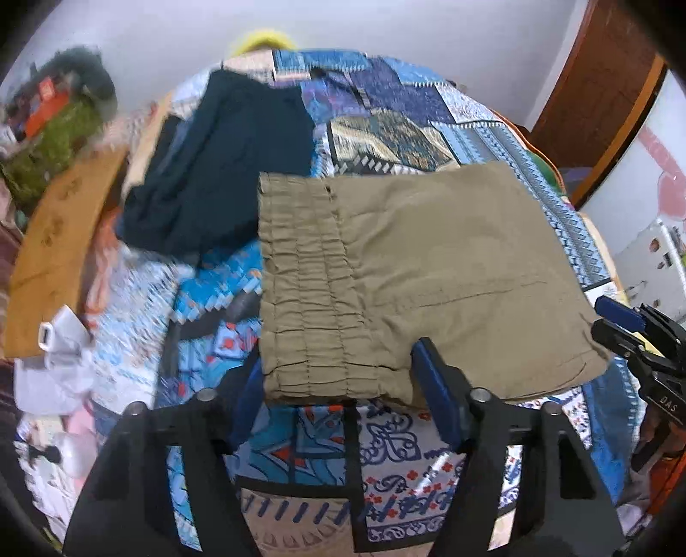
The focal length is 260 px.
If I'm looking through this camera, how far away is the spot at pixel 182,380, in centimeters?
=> 20.1 cm
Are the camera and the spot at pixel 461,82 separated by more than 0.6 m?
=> Yep
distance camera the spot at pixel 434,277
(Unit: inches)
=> 5.5 in
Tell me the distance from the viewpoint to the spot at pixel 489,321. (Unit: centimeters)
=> 12.7 cm
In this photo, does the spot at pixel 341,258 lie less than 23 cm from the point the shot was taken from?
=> Yep
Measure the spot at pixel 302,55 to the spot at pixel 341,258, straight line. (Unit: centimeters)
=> 68.1 cm
